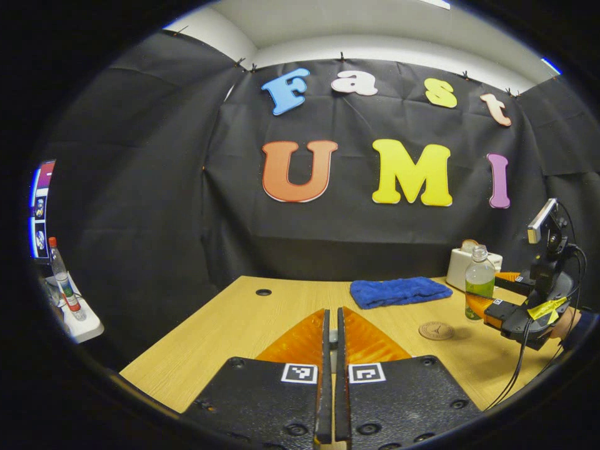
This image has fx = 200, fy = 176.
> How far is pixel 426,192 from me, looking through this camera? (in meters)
0.658 m
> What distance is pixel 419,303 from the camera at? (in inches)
18.8 in
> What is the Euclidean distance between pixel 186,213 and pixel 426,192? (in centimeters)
97.0 cm
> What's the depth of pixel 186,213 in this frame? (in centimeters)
73.4 cm
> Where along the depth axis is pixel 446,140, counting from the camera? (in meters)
0.631 m
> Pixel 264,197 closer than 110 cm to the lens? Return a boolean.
True
